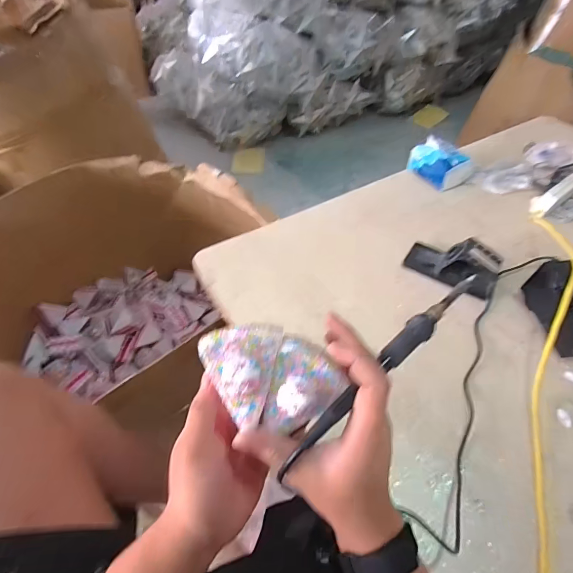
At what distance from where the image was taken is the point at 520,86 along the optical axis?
1873 mm

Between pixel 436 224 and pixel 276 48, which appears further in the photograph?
pixel 276 48

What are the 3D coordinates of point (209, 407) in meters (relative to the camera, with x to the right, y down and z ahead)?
(-0.061, 0.096, 0.302)

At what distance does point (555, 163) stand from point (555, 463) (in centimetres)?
79.5

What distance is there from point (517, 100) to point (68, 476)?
7.688 ft

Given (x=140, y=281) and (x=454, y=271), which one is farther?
(x=140, y=281)

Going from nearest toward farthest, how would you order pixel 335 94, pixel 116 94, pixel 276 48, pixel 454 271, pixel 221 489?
pixel 221 489
pixel 454 271
pixel 116 94
pixel 276 48
pixel 335 94

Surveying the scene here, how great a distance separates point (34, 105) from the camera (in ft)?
4.186

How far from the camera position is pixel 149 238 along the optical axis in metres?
1.356

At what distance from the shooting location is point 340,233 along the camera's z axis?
0.802 metres

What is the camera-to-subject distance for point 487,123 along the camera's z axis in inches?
82.81

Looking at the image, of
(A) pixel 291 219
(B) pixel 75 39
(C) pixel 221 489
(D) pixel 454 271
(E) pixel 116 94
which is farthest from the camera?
(E) pixel 116 94

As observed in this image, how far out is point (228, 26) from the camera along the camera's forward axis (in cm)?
218.4

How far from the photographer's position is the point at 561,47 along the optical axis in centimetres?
183.5

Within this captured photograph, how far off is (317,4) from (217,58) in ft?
1.993

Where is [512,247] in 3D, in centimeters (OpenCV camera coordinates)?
(45.6, -7.9, 76.4)

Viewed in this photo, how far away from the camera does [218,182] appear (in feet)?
3.550

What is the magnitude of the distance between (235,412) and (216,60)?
2368 mm

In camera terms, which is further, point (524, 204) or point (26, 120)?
point (26, 120)

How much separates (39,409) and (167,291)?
97.1 centimetres

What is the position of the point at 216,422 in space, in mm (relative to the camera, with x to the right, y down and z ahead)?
(-59, 116, 321)

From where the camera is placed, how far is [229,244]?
0.779m

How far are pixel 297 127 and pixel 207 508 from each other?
241.6 centimetres
